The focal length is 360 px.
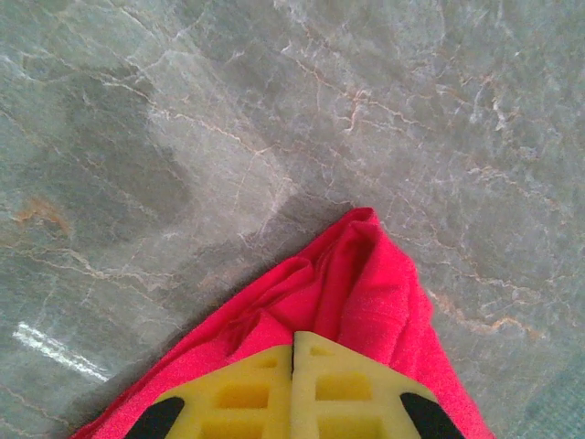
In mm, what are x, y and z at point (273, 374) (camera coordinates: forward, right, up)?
(72, -3, -31)

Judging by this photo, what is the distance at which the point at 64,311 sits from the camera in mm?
144

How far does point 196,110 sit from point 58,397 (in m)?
0.136

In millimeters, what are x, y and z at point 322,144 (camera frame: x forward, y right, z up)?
(172, 16, 36)

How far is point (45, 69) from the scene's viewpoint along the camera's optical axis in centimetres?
11.9

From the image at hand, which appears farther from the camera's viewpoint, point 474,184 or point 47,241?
point 474,184

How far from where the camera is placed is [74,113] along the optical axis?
12.6 centimetres

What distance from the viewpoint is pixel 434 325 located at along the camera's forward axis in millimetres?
252

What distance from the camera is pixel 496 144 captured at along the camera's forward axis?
0.738 ft

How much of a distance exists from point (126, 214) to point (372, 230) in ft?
0.381

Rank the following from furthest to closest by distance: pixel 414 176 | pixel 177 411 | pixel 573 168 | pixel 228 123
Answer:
pixel 573 168 → pixel 414 176 → pixel 228 123 → pixel 177 411

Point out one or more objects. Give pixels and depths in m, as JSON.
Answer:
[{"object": "t-shirt", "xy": [366, 284], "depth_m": 0.193}]

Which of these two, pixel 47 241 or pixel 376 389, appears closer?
pixel 376 389

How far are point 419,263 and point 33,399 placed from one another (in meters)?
0.209

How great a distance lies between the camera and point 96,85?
0.127 meters

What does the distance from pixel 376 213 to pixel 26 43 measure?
16.6cm

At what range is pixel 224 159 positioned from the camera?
0.505ft

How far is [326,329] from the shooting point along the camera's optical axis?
0.191 meters
